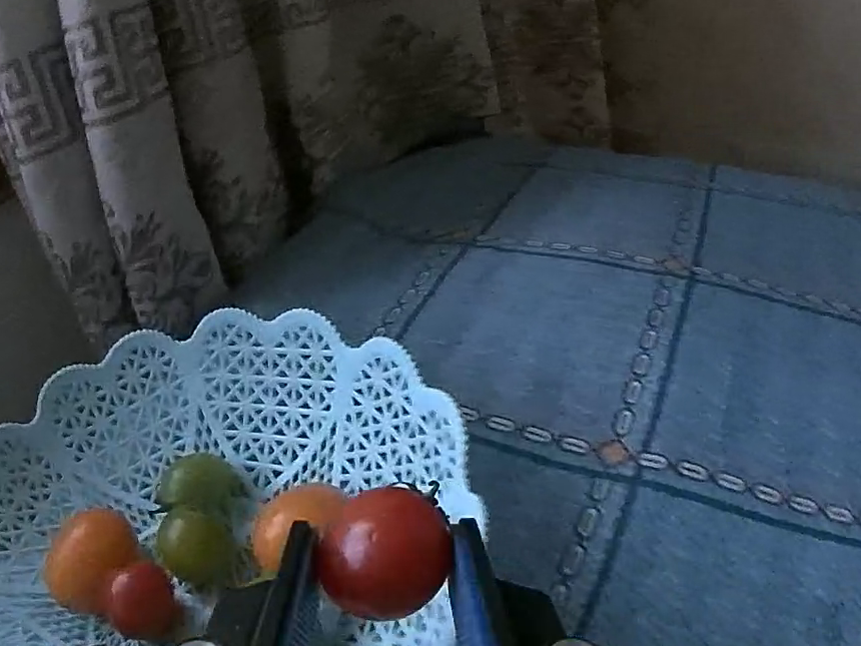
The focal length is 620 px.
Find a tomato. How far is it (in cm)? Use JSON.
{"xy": [386, 545], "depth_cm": 11.2}
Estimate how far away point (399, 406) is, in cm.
21.3
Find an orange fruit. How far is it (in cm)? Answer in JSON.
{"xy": [91, 545], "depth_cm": 20.7}
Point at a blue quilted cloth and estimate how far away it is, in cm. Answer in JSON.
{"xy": [842, 446], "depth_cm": 19.9}
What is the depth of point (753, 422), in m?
0.219
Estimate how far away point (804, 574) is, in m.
0.170
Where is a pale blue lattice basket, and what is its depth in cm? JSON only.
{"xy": [275, 396], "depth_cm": 25.4}
